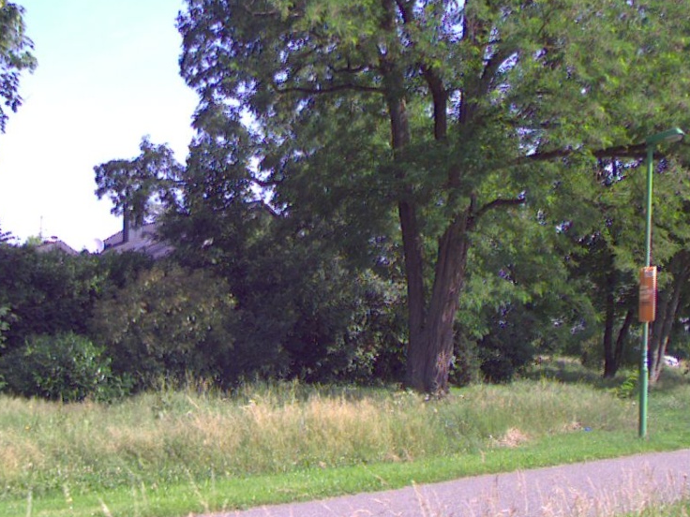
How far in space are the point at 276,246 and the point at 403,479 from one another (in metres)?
18.0

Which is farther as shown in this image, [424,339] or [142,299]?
[424,339]

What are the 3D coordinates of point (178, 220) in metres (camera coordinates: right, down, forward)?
(-5.47, -1.24, 30.33)

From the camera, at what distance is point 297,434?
38.0ft

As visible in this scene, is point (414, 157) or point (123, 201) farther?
point (123, 201)

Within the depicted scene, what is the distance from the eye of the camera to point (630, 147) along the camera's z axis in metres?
21.2

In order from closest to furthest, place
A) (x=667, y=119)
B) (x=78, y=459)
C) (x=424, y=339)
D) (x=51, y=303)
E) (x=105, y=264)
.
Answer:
(x=78, y=459) → (x=667, y=119) → (x=424, y=339) → (x=51, y=303) → (x=105, y=264)

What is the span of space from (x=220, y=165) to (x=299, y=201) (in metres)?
5.43

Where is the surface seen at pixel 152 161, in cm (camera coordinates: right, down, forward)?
(-608, -297, 2921)

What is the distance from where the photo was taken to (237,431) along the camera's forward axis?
10.9 metres

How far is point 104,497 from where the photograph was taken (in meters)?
8.16

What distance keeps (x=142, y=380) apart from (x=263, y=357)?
412cm

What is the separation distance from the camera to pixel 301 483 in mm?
9496

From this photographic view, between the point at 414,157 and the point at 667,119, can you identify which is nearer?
the point at 667,119

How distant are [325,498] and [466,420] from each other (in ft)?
17.7

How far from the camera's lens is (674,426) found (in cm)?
1853

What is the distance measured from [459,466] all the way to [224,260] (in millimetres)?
18562

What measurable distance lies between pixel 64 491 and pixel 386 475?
3.75 m

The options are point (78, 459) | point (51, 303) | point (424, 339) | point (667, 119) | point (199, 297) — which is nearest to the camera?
point (78, 459)

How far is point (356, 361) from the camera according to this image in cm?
3133

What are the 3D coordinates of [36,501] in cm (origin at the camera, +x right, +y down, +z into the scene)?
(-273, 207, 782)

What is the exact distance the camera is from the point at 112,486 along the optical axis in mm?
8765

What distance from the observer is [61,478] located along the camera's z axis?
842 cm
